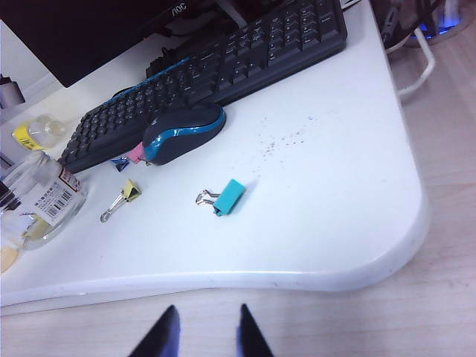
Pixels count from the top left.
- required lateral move for the keyboard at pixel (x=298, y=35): right
- left/right shift for the blue mouse: 2 inches left
- Euclidean distance to the teal clip from fingertips: 6 inches
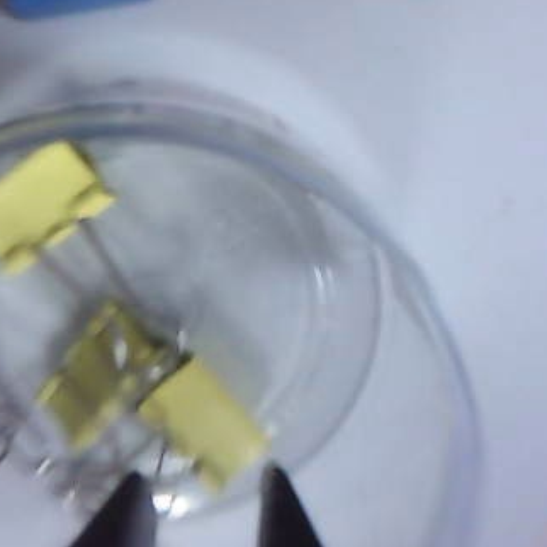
- required lateral move for the yellow clip at pixel (x=28, y=211): left
